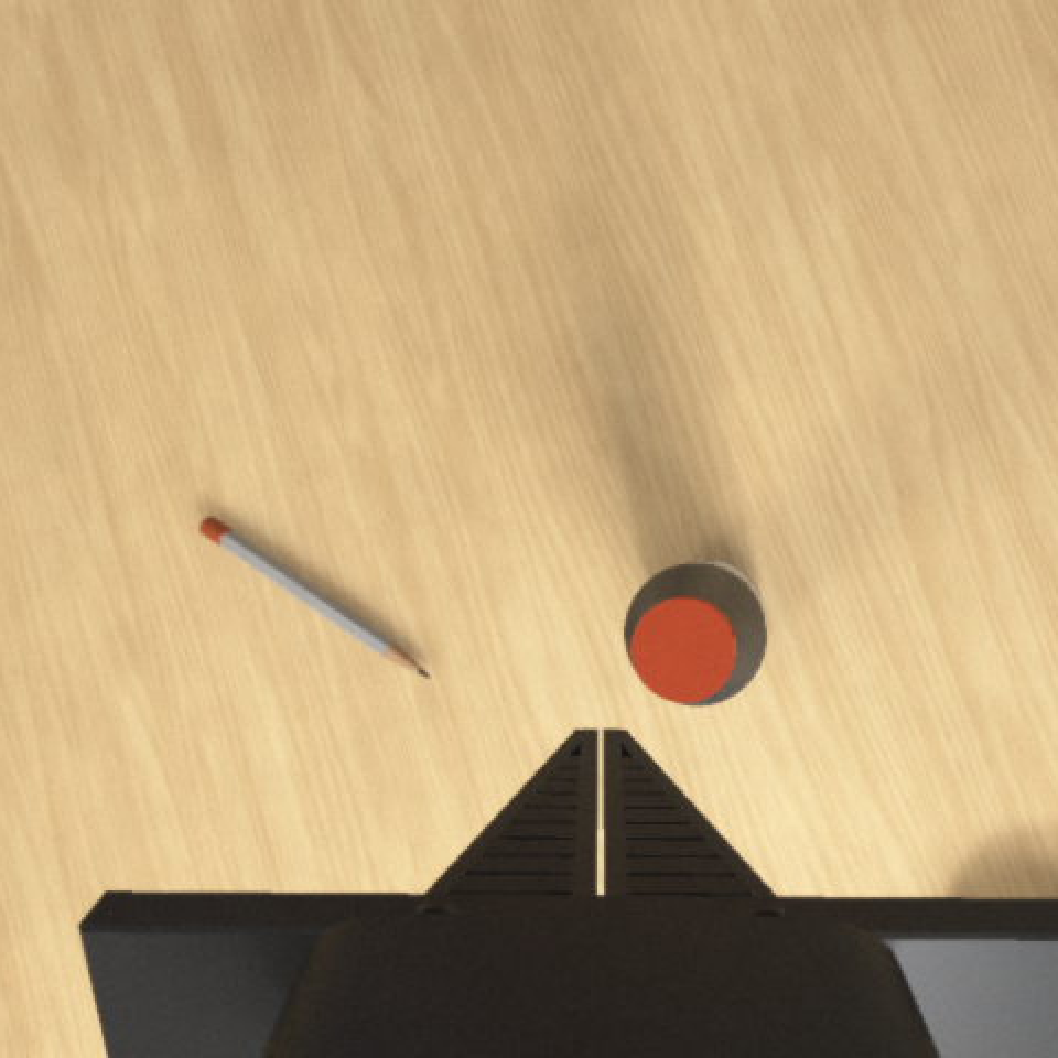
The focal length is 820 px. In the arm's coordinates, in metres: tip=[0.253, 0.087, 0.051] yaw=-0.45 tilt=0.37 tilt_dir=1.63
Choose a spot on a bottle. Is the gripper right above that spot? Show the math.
Bottle: at (697, 633)
Where the gripper would land: (662, 665)
Gap right in the image: about 0.011 m
Gap up in the image: about 0.010 m
Image right, in the arm's axes = (cos(yaw), sin(yaw)) = (cos(-0.45), sin(-0.45)) = (0.900, -0.435)
Image up, in the arm's axes = (-sin(yaw), cos(yaw)) = (0.435, 0.900)
Move = gap right * image right + gap up * image up = 0.011 * (0.900, -0.435) + 0.010 * (0.435, 0.900) = (0.014, 0.004) m
Goal = tip + move = (0.253, 0.087) + (0.014, 0.004) = (0.267, 0.091) m
Distance to move = sqrt(0.014^2 + 0.004^2) = 0.015 m
Lined up (within 0.02 m)? 0.015 < 0.02, so yes
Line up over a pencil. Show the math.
Pencil: at (307, 594)
Where the gripper would land: (662, 665)
Gap right in the image: about -0.194 m
Gap up in the image: about 0.012 m
Image right, in the arm's axes = (cos(yaw), sin(yaw)) = (cos(-0.45), sin(-0.45)) = (0.900, -0.435)
Image up, in the arm's axes = (-sin(yaw), cos(yaw)) = (0.435, 0.900)
Move = gap right * image right + gap up * image up = -0.194 * (0.900, -0.435) + 0.012 * (0.435, 0.900) = (-0.169, 0.095) m
Goal = tip + move = (0.253, 0.087) + (-0.169, 0.095) = (0.084, 0.182) m
Distance to move = sqrt((-0.169)^2 + 0.095^2) = 0.194 m
Lined up already (within 0.02 m)? 0.194 >= 0.02, so no
